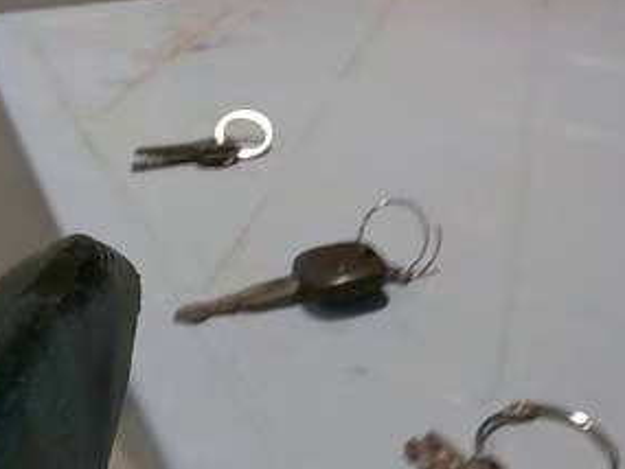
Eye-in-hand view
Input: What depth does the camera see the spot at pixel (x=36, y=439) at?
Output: From where the picture was taken, the spot at pixel (x=36, y=439) is about 7.3 cm away.
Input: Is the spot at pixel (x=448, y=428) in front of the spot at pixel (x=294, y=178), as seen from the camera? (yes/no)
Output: Yes
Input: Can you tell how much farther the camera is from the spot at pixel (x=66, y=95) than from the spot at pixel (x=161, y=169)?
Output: The distance from the camera to the spot at pixel (x=66, y=95) exceeds that to the spot at pixel (x=161, y=169) by 7.8 cm.
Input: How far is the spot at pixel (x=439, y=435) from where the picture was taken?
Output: Looking through the camera, the spot at pixel (x=439, y=435) is about 26.5 cm away.
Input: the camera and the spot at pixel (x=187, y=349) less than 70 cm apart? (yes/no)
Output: Yes
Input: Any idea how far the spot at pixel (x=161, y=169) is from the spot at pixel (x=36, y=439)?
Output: In the real scene, the spot at pixel (x=161, y=169) and the spot at pixel (x=36, y=439) are separated by 34.8 cm, point to point.
